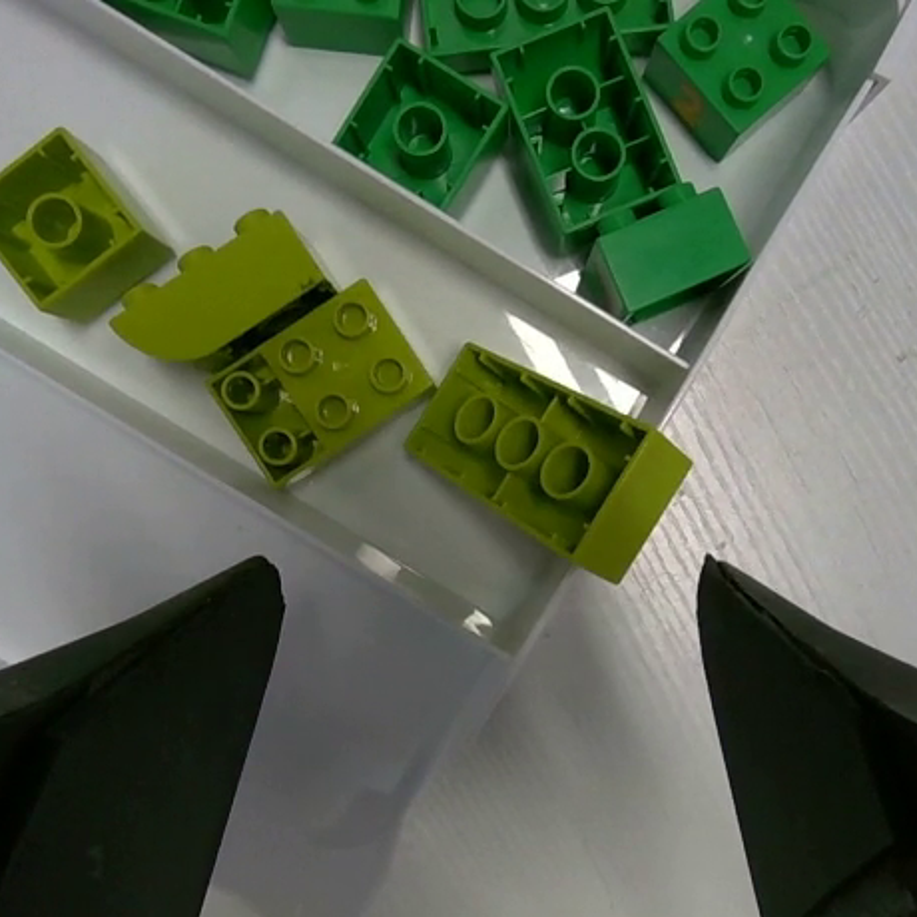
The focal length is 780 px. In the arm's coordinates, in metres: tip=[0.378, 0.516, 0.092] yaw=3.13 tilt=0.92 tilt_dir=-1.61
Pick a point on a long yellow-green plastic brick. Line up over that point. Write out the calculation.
Long yellow-green plastic brick: at (581, 473)
Where the gripper would land: (487, 559)
Error right in the picture ≈ 0.020 m
Error up in the picture ≈ 0.021 m
Picture right, in the arm's axes = (cos(yaw), sin(yaw)) = (cos(3.13), sin(3.13)) = (-1.000, 0.012)
Picture up, in the arm's axes = (-sin(yaw), cos(yaw)) = (-0.012, -1.000)
Move = error right × picture right + error up × picture up = 0.020 × (-1.000, 0.012) + 0.021 × (-0.012, -1.000) = (-0.020, -0.021) m
Target = tip + move = (0.378, 0.516) + (-0.020, -0.021) = (0.358, 0.495) m
Length of the move = √((-0.020)² + (-0.021)²) = 0.029 m
Already lined up (within 0.02 m)? 0.029 ≥ 0.02, so no
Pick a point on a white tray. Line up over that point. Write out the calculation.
White tray: at (70, 529)
Where the gripper would land: (487, 559)
Error right in the picture ≈ -0.113 m
Error up in the picture ≈ 0.007 m
Picture right, in the arm's axes = (cos(yaw), sin(yaw)) = (cos(3.13), sin(3.13)) = (-1.000, 0.012)
Picture up, in the arm's axes = (-sin(yaw), cos(yaw)) = (-0.012, -1.000)
Move = error right × picture right + error up × picture up = -0.113 × (-1.000, 0.012) + 0.007 × (-0.012, -1.000) = (0.113, -0.008) m
Target = tip + move = (0.378, 0.516) + (0.113, -0.008) = (0.491, 0.508) m
Length of the move = √(0.113² + (-0.008)²) = 0.113 m
Already lined up (within 0.02 m)? 0.113 ≥ 0.02, so no
